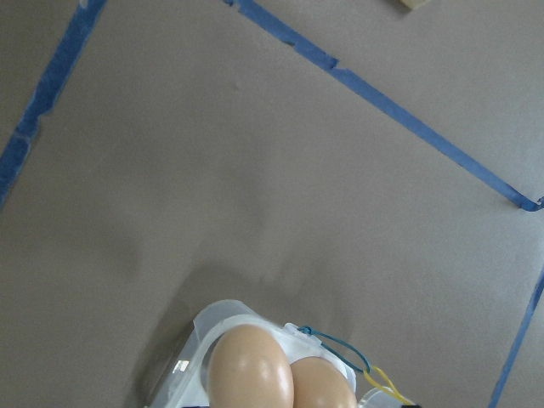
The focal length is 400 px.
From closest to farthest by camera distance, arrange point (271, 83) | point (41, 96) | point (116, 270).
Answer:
1. point (41, 96)
2. point (116, 270)
3. point (271, 83)

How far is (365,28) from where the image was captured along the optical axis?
0.824ft

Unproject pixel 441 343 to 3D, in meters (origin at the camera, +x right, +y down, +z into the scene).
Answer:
(0.132, 0.107, 0.308)

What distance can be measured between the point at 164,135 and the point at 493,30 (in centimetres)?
25.5

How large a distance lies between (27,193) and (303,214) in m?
0.15

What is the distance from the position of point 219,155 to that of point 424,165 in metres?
0.15

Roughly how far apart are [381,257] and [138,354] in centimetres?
16.7

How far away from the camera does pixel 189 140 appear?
0.709 feet

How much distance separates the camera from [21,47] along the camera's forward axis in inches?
7.17

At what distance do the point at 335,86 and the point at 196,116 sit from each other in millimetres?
90

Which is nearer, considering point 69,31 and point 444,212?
point 69,31

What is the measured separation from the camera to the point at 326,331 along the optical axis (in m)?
0.27

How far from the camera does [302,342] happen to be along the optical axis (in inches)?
9.08

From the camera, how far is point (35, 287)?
0.20 m

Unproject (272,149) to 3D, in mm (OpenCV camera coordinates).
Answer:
(0, -34, 236)

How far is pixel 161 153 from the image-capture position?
21.1cm

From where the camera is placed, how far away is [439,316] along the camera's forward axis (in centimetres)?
30.4

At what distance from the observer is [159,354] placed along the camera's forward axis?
0.22 m

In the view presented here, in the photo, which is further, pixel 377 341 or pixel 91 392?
pixel 377 341

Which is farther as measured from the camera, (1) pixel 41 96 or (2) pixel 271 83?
(2) pixel 271 83

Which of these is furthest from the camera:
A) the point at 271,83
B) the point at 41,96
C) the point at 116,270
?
the point at 271,83

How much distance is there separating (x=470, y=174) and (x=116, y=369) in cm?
27.5

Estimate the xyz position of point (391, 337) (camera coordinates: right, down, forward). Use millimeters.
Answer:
(86, 96, 287)
